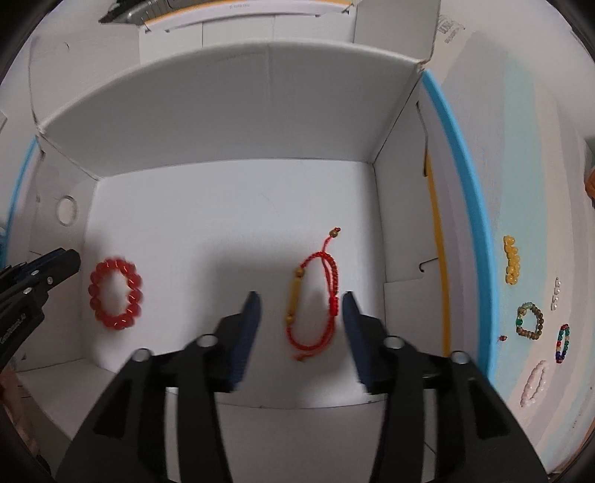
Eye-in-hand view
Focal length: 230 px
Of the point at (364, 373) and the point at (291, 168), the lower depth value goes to the point at (364, 373).
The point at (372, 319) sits 9.3 centimeters from the camera.
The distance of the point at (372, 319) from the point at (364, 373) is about 2.8 centimeters.
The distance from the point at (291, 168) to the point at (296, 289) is 10.7 centimeters.
